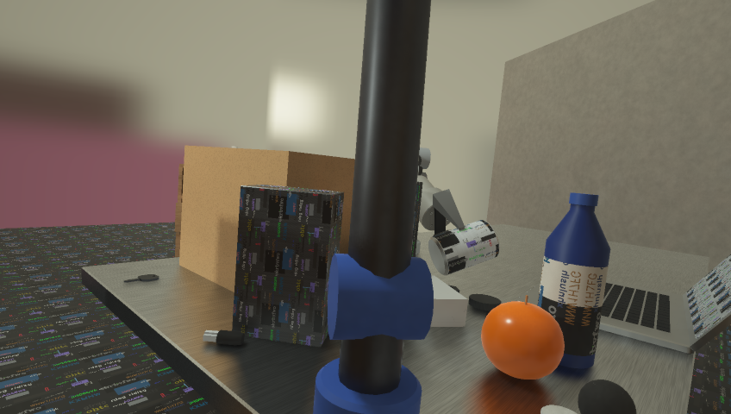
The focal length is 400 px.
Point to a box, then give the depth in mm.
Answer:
(285, 262), 444 mm

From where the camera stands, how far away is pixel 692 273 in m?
1.096

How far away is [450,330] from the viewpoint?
53.1cm

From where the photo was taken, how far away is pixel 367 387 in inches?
11.80

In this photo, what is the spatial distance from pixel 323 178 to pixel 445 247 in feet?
0.840

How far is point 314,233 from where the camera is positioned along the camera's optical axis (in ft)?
1.435

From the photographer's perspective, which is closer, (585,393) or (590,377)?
(585,393)

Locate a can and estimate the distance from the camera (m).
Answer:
(464, 247), 0.690 m

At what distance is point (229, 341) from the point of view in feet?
1.409

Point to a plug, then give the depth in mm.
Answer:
(224, 337), 430 mm

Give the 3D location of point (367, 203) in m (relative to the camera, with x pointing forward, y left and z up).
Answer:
(0.296, -0.002, 0.003)

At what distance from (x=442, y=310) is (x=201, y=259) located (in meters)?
0.412

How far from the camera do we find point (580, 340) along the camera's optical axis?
450mm

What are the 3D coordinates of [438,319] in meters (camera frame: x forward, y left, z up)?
(0.540, -0.100, -0.154)

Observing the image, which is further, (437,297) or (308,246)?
(437,297)

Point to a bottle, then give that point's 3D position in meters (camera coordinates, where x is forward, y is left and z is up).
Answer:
(576, 279), at (0.446, -0.238, -0.082)

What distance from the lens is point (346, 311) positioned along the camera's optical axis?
281 mm

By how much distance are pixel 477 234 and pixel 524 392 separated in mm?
342

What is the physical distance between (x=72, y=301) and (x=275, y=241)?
7.425ft

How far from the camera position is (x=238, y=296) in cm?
45.5

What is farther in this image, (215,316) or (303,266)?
(215,316)
